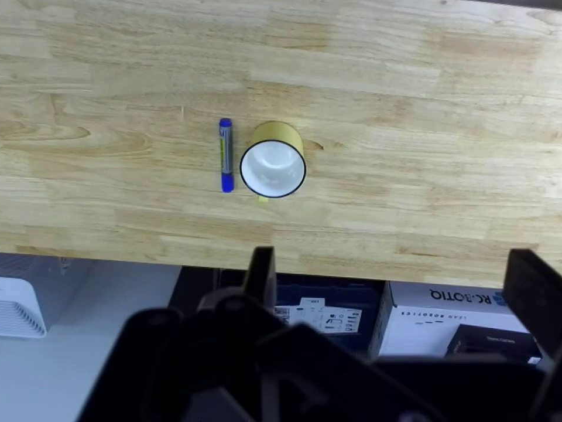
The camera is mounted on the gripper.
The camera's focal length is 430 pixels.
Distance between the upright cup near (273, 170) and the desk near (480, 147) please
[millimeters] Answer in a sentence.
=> In the real scene, the upright cup near (273, 170) and the desk near (480, 147) are separated by 340mm, point to point.
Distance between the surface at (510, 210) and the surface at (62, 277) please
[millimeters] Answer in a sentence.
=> In the real scene, the surface at (510, 210) and the surface at (62, 277) are separated by 1203mm, point to point.
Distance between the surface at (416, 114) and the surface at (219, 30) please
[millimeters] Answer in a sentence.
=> In the real scene, the surface at (416, 114) and the surface at (219, 30) are separated by 317mm, point to point.
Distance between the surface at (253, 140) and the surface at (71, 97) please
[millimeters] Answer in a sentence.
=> In the real scene, the surface at (253, 140) and the surface at (71, 97) are separated by 289mm, point to point.
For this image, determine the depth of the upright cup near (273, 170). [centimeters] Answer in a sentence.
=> From the viewpoint of this photo, the upright cup near (273, 170) is 65.3cm away.
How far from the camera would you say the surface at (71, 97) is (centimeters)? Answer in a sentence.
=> Looking through the camera, the surface at (71, 97) is about 67.4cm away.
